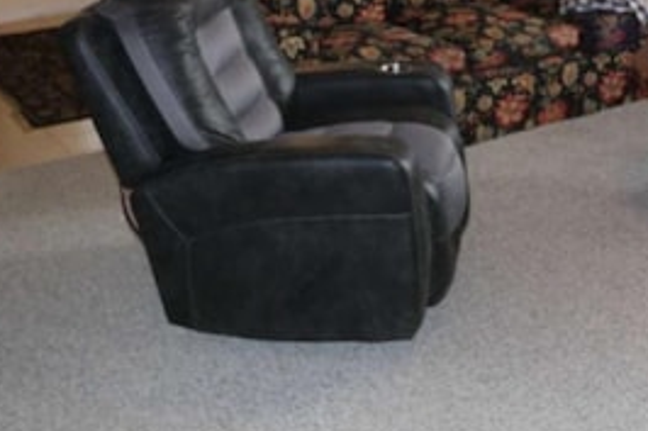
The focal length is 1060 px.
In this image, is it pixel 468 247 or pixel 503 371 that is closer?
pixel 503 371

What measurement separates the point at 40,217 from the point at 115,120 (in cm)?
136

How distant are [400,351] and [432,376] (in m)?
0.16

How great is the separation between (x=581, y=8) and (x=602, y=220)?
4.09 ft

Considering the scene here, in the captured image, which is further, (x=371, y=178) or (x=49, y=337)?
(x=49, y=337)

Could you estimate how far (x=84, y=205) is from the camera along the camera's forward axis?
13.8 ft

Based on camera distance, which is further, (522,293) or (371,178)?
(522,293)

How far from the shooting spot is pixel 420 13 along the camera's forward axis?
460 cm

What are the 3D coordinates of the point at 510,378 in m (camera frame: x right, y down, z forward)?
(0.49, 0.43, 2.79)

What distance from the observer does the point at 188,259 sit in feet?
9.65

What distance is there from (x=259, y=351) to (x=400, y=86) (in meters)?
0.96

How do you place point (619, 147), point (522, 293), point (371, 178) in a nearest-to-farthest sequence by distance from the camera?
point (371, 178) < point (522, 293) < point (619, 147)

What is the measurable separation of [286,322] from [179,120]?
0.62 metres

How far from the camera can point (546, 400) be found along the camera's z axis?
8.80 feet

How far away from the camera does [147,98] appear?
2836mm

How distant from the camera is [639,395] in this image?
2663mm

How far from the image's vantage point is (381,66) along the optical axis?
3.45 metres

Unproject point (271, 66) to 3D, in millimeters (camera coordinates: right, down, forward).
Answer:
(-167, -481, 3412)

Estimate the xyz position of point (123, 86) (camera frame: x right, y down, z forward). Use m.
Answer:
(-0.53, -0.34, 2.83)

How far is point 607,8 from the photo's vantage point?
4458mm

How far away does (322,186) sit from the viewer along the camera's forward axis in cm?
274

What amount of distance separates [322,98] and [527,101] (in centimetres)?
135

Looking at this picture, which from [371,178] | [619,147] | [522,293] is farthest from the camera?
[619,147]
